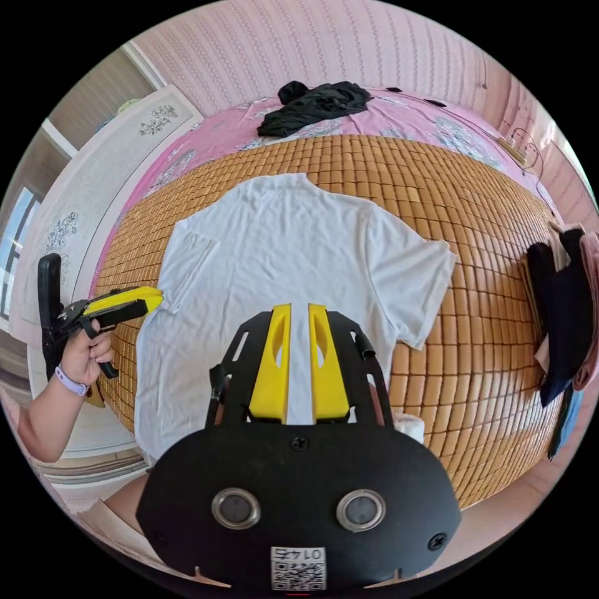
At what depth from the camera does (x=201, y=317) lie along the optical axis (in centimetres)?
24.5

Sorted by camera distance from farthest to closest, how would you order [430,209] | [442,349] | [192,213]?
[192,213], [430,209], [442,349]

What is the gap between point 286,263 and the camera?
0.239 metres

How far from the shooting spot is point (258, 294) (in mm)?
235

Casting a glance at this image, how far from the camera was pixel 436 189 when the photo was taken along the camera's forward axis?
214mm

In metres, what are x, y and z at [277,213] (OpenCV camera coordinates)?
(-0.037, -0.154, 0.266)

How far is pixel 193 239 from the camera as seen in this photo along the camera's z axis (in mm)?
295

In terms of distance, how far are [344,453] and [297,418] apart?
0.547 ft

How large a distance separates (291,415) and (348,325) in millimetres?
156

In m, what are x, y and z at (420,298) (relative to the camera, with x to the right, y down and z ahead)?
(0.149, -0.009, 0.188)

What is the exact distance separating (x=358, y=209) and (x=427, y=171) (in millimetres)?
204

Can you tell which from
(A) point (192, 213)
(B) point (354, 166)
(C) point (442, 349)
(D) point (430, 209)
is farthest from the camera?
(A) point (192, 213)

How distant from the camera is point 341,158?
0.277 meters

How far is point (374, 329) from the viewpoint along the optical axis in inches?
7.64

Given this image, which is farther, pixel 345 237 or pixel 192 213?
pixel 192 213

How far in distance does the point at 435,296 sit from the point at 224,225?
1.160 ft

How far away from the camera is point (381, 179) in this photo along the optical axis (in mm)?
242

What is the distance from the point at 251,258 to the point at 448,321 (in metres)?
0.286

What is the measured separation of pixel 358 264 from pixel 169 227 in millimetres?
448

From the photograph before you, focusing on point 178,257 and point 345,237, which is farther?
point 178,257

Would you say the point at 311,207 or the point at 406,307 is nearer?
the point at 406,307

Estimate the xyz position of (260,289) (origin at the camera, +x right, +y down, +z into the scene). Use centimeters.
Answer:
(-5.5, -2.3, 23.6)

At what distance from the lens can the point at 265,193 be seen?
28.3 cm
